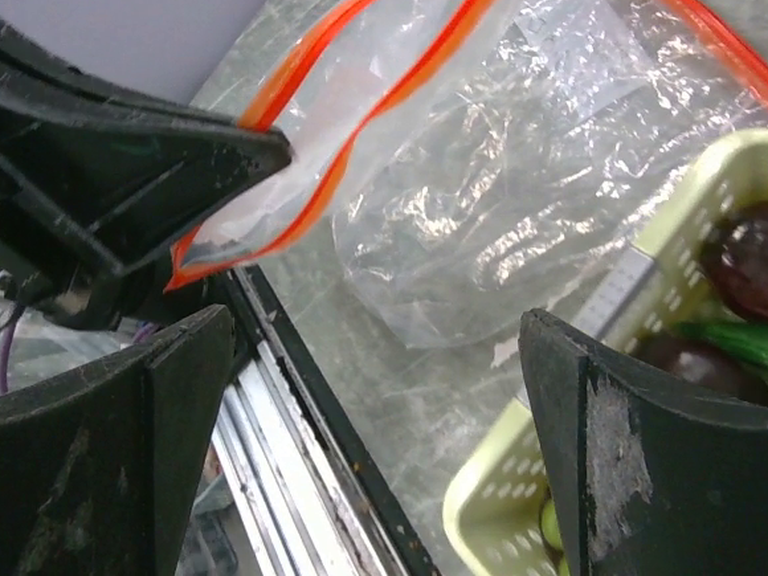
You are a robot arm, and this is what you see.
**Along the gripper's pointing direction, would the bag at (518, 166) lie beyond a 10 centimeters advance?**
yep

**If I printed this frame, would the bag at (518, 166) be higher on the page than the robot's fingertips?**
yep

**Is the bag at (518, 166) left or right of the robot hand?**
right

